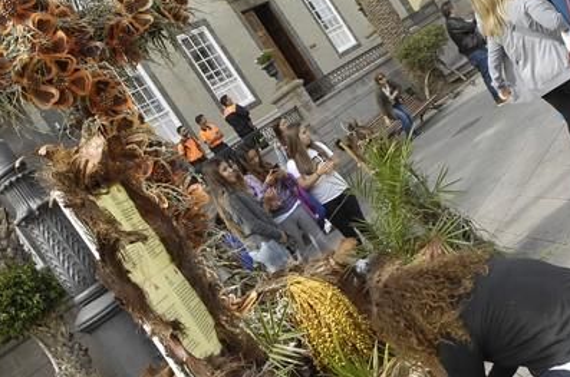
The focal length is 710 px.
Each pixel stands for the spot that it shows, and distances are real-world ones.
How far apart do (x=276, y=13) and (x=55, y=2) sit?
24.1 meters

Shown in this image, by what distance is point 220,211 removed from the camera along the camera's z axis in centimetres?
677

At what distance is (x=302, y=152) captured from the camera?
7.77m

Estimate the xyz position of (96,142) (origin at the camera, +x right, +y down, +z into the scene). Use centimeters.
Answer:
(-72, -18, 274)

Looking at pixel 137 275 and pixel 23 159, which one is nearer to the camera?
pixel 137 275

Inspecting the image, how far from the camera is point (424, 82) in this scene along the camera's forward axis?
1875 cm

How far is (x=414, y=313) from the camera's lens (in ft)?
8.04

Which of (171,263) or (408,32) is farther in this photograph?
(408,32)

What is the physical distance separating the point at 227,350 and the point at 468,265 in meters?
1.14

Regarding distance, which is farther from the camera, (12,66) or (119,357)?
(119,357)

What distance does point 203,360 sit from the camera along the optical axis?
2.88 meters

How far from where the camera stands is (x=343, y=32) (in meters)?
29.2

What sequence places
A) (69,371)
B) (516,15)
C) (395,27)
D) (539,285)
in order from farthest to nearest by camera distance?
(395,27) > (69,371) > (516,15) > (539,285)

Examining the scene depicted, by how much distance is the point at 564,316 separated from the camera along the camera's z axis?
2.55 metres

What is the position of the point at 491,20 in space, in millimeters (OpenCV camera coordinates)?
(1594, -1291, 5610)

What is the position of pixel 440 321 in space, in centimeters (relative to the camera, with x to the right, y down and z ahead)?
(54, 47, 247)

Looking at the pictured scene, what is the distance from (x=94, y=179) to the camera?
106 inches

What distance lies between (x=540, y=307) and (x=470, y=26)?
1002cm

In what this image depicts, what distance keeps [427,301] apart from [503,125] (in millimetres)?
7980

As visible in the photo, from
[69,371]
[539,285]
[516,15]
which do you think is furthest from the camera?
[69,371]

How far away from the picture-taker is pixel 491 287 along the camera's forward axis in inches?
101

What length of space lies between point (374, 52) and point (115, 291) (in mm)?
19915

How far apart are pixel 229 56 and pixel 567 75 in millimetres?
19084
